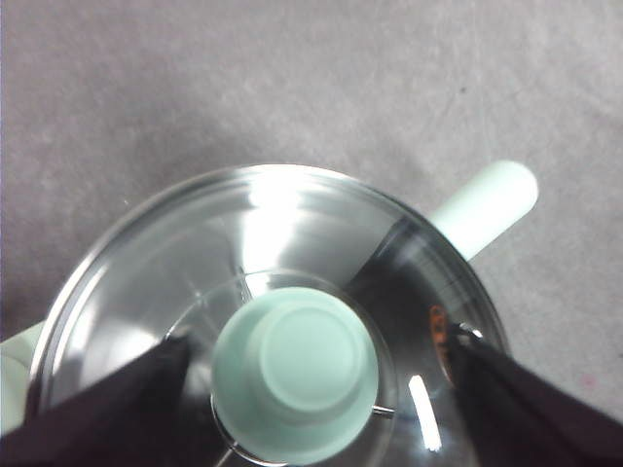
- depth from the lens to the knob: 11 centimeters
